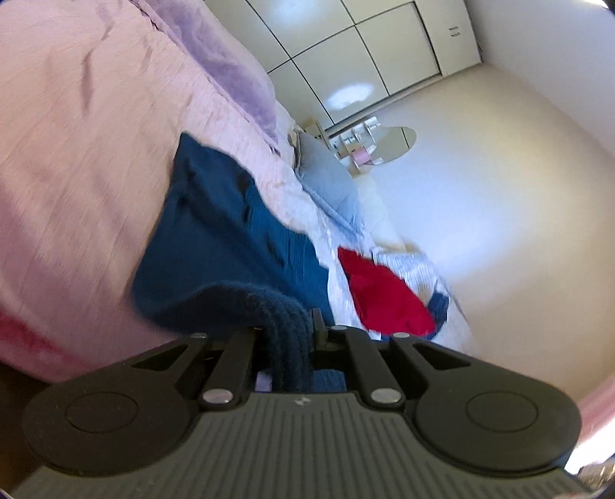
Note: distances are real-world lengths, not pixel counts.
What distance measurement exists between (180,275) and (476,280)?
1.604m

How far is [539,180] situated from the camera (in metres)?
1.418

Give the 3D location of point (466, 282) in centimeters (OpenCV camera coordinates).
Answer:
(93.9, 19.5, 144.4)

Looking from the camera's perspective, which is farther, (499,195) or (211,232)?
(499,195)

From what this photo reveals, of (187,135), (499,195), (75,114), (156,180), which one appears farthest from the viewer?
(499,195)

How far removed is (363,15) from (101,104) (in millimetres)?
2345

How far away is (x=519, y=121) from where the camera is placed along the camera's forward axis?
1.653m

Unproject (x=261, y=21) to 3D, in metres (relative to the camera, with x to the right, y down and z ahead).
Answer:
(-0.316, -1.738, 1.665)

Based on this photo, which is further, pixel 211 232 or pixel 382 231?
pixel 382 231

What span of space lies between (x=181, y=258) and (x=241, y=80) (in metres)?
0.721

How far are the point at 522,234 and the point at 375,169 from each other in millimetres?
1202

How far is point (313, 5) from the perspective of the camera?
5.269 ft

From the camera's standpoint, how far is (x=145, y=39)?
447mm

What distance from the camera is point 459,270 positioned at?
1.496 meters

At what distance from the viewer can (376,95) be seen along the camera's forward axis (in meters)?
2.369

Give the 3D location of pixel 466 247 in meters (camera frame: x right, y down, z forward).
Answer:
(0.994, -0.004, 1.530)

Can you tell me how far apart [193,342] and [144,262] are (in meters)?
0.206

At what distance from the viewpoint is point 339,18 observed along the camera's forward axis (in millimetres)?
1717

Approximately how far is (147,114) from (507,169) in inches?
82.83

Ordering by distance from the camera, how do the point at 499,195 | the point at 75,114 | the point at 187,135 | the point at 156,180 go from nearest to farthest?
the point at 75,114
the point at 156,180
the point at 187,135
the point at 499,195

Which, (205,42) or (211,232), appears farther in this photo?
(205,42)

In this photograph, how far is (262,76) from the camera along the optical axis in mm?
923

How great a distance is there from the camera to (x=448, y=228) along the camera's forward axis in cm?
164.4
